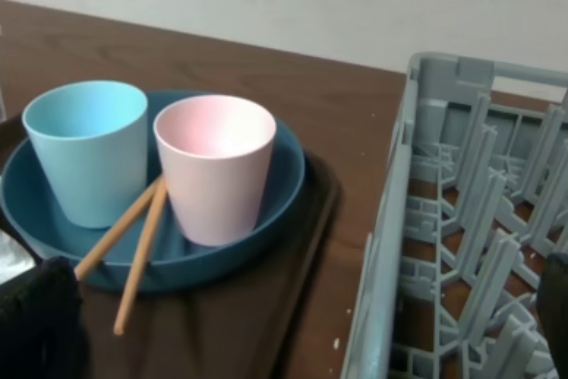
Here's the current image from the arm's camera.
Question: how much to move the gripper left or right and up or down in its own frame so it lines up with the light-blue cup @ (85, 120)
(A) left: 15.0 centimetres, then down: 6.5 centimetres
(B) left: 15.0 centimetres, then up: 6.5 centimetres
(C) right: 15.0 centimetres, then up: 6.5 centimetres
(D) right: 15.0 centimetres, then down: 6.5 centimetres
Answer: (A)

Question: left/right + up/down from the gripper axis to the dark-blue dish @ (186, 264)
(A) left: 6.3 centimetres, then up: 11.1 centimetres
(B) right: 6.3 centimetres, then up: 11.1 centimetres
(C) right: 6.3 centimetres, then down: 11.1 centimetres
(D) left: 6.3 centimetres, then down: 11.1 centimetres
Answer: (D)

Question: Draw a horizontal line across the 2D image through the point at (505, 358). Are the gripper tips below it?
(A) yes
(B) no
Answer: (B)

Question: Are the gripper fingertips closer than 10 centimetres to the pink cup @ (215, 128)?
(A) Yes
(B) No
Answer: (B)

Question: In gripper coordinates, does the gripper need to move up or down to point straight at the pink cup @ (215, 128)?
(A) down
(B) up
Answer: (A)

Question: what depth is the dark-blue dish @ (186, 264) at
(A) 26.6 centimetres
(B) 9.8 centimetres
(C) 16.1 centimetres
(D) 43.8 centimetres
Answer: (A)

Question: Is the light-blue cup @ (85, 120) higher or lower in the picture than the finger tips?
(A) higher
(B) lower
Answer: (A)

